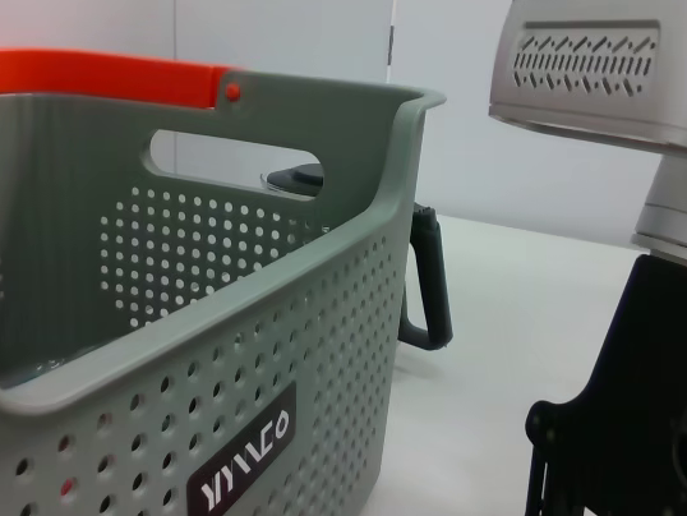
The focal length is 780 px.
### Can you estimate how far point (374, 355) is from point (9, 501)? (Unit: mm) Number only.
195

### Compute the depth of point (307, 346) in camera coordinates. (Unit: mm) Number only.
249

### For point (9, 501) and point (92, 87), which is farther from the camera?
point (92, 87)

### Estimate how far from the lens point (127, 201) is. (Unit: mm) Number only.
442

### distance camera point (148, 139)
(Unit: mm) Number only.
431

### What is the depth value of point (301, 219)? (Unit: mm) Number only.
406

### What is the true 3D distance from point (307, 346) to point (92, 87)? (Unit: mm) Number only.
252

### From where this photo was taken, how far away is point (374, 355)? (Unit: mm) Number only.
327

